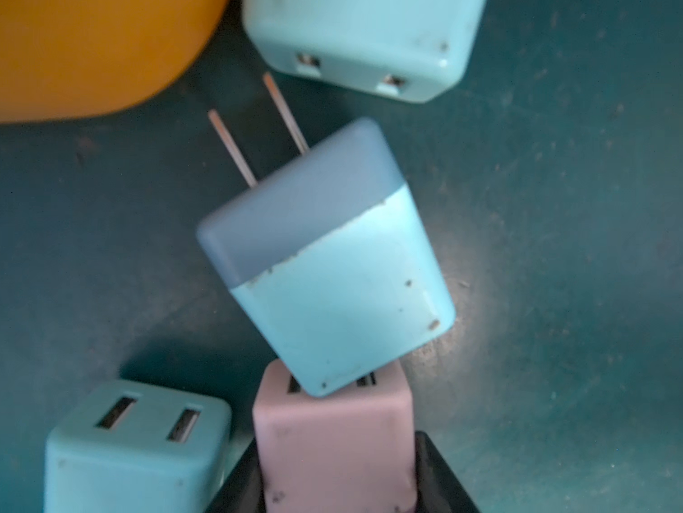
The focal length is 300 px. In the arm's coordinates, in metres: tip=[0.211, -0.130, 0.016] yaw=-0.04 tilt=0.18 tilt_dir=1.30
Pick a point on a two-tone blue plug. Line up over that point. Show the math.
Two-tone blue plug: pixel (335, 276)
Spot straight below the gripper: (342, 432)
Error right in the image ≈ -0.002 m
Error up in the image ≈ 0.056 m
Image right, in the arm's axes = (cos(yaw), sin(yaw)) = (cos(-0.04), sin(-0.04)) = (0.999, -0.040)
Image up, in the arm's axes = (-sin(yaw), cos(yaw)) = (0.040, 0.999)
Move = error right × image right + error up × image up = -0.002 × (0.999, -0.040) + 0.056 × (0.040, 0.999) = (0.000, 0.056) m
Goal = tip + move = (0.211, -0.130) + (0.000, 0.056) = (0.211, -0.074) m
Length of the move = √(0.000² + 0.056²) = 0.056 m
Lined up before moving (within 0.02 m)? 0.056 ≥ 0.02, so no
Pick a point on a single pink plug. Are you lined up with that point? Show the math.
Single pink plug: pixel (330, 439)
Spot straight below the gripper: (342, 432)
Error right in the image ≈ -0.004 m
Error up in the image ≈ 0.020 m (measured in the arm's xy plane; from this camera angle, the point appears below the landing spot)
Image right, in the arm's axes = (cos(yaw), sin(yaw)) = (cos(-0.04), sin(-0.04)) = (0.999, -0.040)
Image up, in the arm's axes = (-sin(yaw), cos(yaw)) = (0.040, 0.999)
Move = error right × image right + error up × image up = -0.004 × (0.999, -0.040) + 0.020 × (0.040, 0.999) = (-0.003, 0.020) m
Goal = tip + move = (0.211, -0.130) + (-0.003, 0.020) = (0.208, -0.110) m
Length of the move = √((-0.003)² + 0.020²) = 0.02022 m
Lined up (within 0.02 m)? 0.02022 ≥ 0.02, so no
